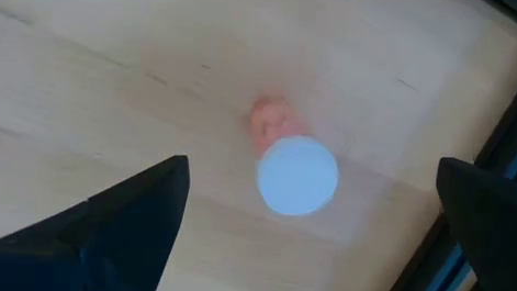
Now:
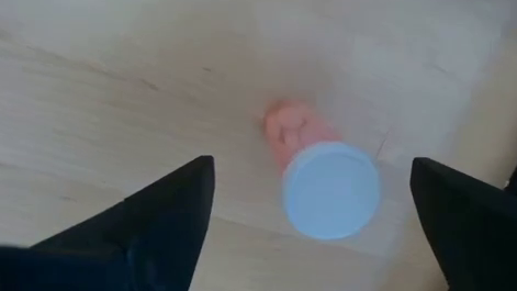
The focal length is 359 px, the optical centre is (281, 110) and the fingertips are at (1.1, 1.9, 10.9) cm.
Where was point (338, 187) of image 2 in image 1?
[302, 173]
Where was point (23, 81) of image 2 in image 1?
[41, 62]
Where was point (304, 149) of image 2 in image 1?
[279, 141]
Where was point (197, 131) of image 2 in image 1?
[189, 119]
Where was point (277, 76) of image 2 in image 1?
[263, 77]
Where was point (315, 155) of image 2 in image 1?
[287, 146]
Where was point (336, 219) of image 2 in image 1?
[298, 198]
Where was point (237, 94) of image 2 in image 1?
[227, 91]
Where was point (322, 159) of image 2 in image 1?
[291, 150]
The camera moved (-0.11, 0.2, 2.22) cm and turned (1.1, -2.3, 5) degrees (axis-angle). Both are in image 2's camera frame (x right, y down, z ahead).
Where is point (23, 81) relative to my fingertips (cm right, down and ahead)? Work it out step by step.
In image 1: (41, 62)
Lens distortion: small
Without the rotation = (41, 62) rotated by (-1.1, 2.3, -5) degrees = (59, 90)
Parallax in x = 59 - 23 = 36 px
Pixels from centre = 59 - 281 = -222 px
Depth = (focal length * move right - pixels from centre * move ahead) / parallax = (359 * (-0.11) - (-222) * 2.22) / 36 = (-39.49 - (-492.84)) / 36 = 453.35 / 36 = 12.6 cm
Right of the camera = (x - centre x) * depth / focal length = (23 - 281) * 12.6 / 359 = -9.1 cm
Down from the camera = (y - centre y) * depth / focal length = (81 - 110) * 12.6 / 359 = -1.0 cm
Offset = (right, down, depth) - fingertips = (-9.1, -1.0, 12.6) - (1.1, 1.9, 10.9) = (-10.2, -2.9, 1.7) cm
If I closed now, would that point be between the fingertips? no
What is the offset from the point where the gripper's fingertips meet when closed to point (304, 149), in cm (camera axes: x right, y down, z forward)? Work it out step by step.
In image 1: (279, 141)
Lens distortion: small
Without the rotation = (279, 141) rotated by (-1.1, 2.3, -5) degrees = (296, 147)
Parallax in x = 296 - 304 = -8 px, too small to triangulate
Depth ~ 9.4 cm
Right of the camera = (x - centre x) * depth / focal length = (304 - 281) * 9.4 / 359 = 0.6 cm
Down from the camera = (y - centre y) * depth / focal length = (149 - 110) * 9.4 / 359 = 1.0 cm
Offset = (right, down, depth) - fingertips = (0.6, 1.0, 9.4) - (1.1, 1.9, 10.9) = (-0.5, -0.9, -1.5) cm
If I closed now, would that point be between the fingertips? maybe
